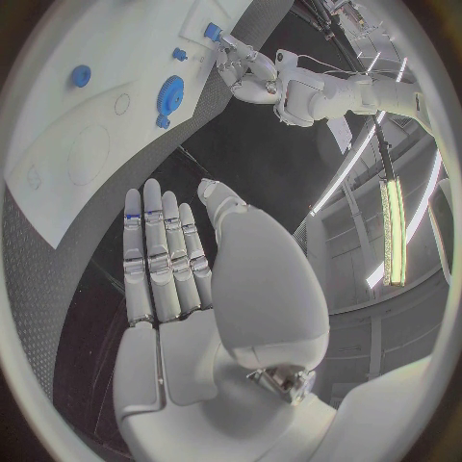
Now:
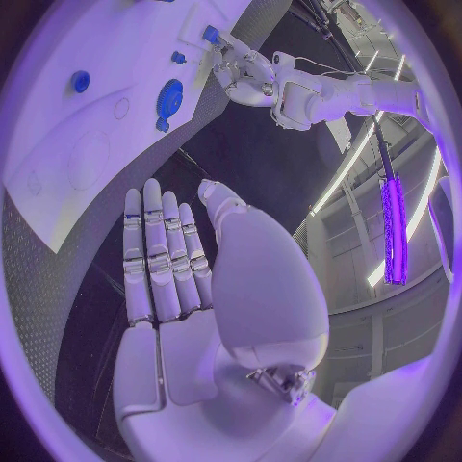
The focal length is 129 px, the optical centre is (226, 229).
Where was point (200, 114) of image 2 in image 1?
[201, 111]
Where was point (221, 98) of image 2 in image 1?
[222, 96]
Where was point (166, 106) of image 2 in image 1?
[166, 102]
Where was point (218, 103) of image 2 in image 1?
[220, 101]
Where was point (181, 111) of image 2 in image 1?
[182, 108]
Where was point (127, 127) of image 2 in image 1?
[127, 123]
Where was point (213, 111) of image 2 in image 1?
[213, 109]
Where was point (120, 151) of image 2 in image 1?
[120, 147]
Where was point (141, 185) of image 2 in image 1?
[140, 182]
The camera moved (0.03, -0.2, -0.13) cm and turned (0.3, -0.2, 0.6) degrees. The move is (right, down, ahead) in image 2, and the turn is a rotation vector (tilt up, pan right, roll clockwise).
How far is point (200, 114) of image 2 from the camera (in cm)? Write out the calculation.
In image 1: (201, 111)
Lens distortion: small
With the camera's turn undone = (201, 111) rotated by (-0.3, 0.2, -0.6) degrees = (200, 113)
Parallax in y = 113 - 114 = -1 px, too small to triangulate
Estimated depth ≈ 34.4 cm
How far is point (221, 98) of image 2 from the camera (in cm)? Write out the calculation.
In image 1: (222, 96)
Lens distortion: small
With the camera's turn undone = (222, 96) rotated by (-0.3, 0.2, -0.6) degrees = (221, 97)
Parallax in y = 97 - 98 = -1 px, too small to triangulate
Estimated depth ≈ 41.8 cm
